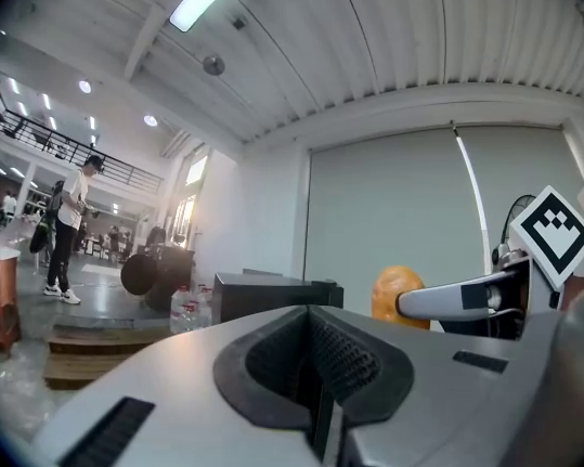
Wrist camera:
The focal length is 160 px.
pixel column 285, row 261 depth (from camera) - 1.75 m.
pixel column 180, row 150 to pixel column 360, row 191 depth separation - 3.42 m.
camera depth of pixel column 246, row 298 - 0.47 m.
camera-to-pixel column 235, row 255 distance - 2.25 m.
distance camera to pixel column 243, row 196 - 2.40 m.
distance camera to pixel column 378, row 91 - 1.33 m.
